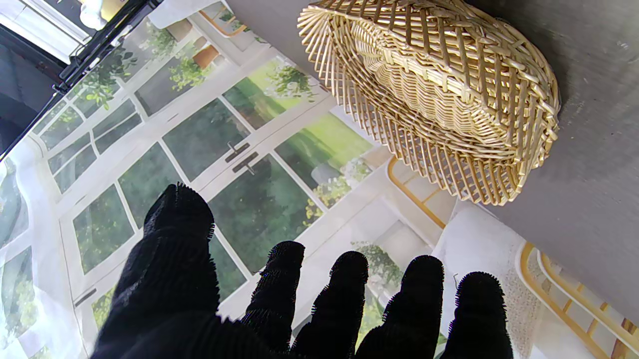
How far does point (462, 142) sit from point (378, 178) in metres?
0.245

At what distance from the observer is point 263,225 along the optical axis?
0.606m

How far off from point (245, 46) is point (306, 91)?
0.982ft

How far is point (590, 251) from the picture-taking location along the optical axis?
31.2 centimetres

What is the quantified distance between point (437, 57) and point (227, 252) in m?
0.551

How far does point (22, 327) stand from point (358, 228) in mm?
900

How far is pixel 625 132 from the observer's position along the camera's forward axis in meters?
0.188

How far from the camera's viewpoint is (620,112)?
0.181m

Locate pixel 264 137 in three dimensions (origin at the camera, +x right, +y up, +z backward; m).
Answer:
(-0.122, 0.136, -0.698)

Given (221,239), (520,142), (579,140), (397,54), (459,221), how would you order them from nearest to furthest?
(520,142) → (579,140) → (397,54) → (459,221) → (221,239)

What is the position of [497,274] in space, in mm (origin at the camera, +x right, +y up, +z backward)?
(308, -139, -452)

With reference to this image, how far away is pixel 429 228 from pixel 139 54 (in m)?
1.125

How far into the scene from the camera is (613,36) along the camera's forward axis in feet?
0.507

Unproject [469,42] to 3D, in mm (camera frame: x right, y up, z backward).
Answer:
(107, 102, -186)

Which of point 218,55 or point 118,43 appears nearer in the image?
point 218,55

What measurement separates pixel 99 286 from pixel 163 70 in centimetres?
68.6

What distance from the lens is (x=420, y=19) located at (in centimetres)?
19.6

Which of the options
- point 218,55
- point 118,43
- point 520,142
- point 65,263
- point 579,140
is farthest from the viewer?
point 118,43

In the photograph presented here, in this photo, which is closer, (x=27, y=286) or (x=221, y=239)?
(x=221, y=239)

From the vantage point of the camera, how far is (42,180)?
34.78 inches

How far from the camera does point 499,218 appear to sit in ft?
1.399

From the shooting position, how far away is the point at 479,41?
0.597 feet

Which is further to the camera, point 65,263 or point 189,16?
point 189,16
